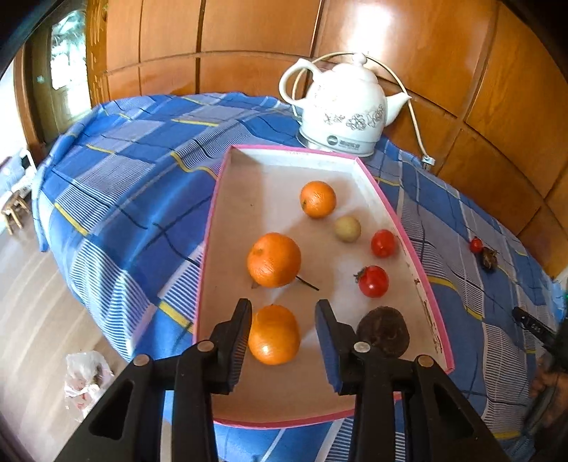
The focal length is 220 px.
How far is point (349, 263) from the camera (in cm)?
20.2
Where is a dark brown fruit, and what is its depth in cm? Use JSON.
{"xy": [383, 331], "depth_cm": 13.5}
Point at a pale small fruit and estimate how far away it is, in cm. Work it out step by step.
Location: (348, 229)
Opposite edges: (333, 229), (361, 229)
Size in the image = 361 - 333 = 28 px
Actual size ≈ 2.8 cm
Depth = focal length * actual size / size in the image = 220 * 2.8 / 28 = 22.0 cm
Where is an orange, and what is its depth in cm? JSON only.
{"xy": [273, 334], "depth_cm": 12.3}
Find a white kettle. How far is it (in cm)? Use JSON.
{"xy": [344, 114], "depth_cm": 28.3}
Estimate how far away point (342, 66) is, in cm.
25.9
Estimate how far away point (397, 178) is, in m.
0.33
